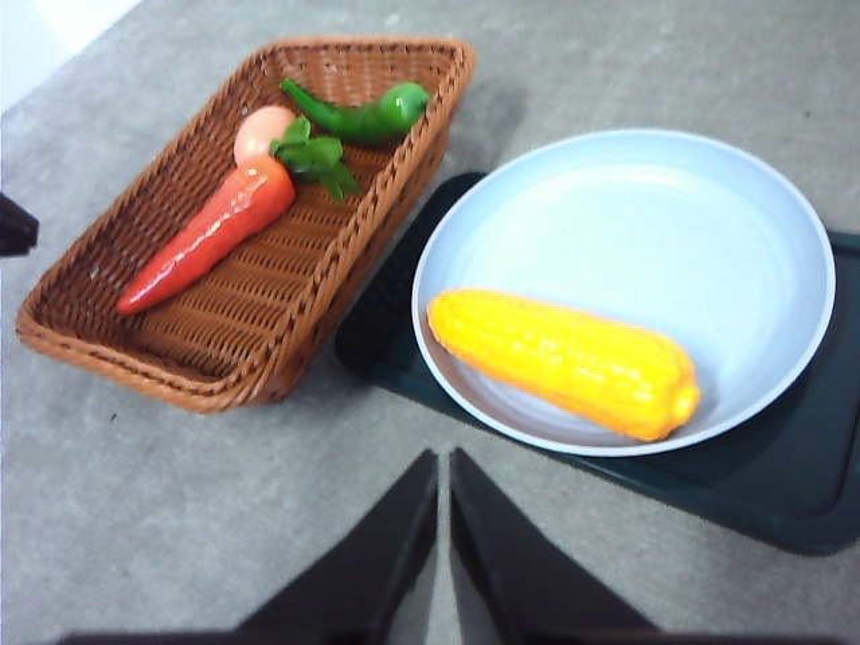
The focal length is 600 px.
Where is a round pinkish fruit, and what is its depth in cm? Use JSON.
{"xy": [262, 131], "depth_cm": 41.7}
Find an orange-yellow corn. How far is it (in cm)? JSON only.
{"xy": [562, 362], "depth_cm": 25.9}
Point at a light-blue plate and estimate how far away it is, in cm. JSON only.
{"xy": [645, 214], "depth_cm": 33.9}
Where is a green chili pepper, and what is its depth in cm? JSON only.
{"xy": [356, 116], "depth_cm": 41.0}
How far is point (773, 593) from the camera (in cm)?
22.8
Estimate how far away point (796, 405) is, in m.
0.263
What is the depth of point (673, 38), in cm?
44.3
